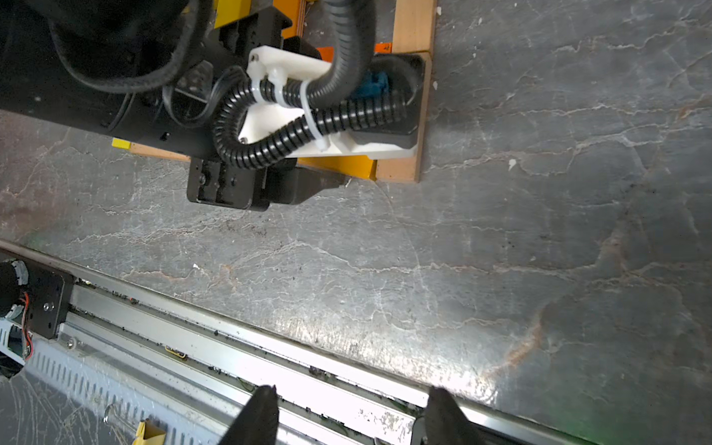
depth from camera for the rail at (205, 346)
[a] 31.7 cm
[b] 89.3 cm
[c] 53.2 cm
a
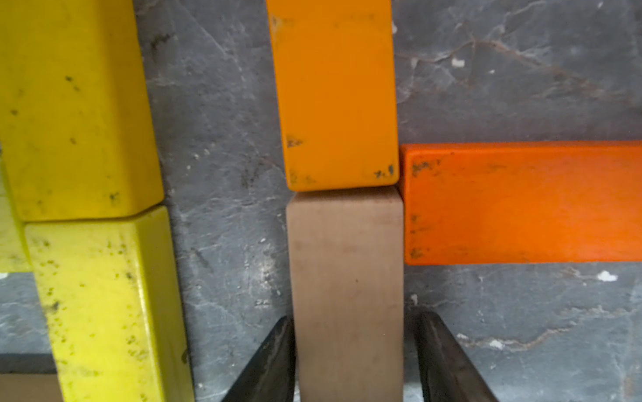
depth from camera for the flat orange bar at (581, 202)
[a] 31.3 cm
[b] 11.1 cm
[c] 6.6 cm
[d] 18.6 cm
c
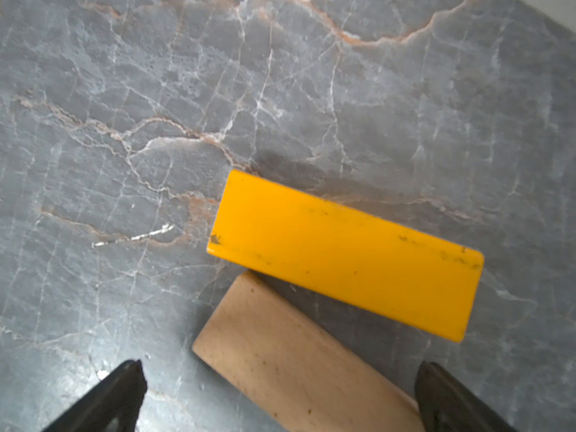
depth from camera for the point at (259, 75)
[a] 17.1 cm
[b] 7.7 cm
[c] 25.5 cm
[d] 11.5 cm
d
